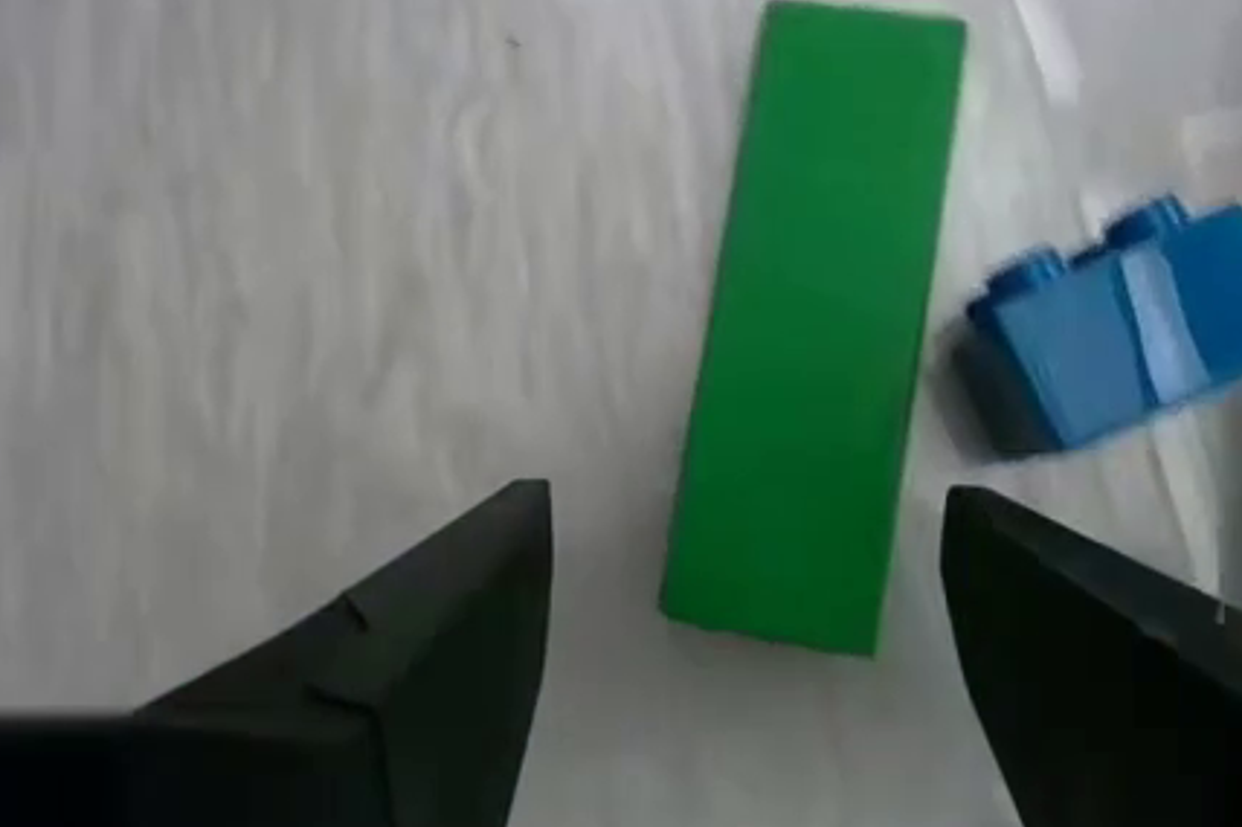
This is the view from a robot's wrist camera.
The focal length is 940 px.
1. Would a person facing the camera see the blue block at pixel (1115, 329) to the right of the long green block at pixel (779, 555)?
No
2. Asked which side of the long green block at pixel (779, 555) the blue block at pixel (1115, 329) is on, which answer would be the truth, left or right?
Right
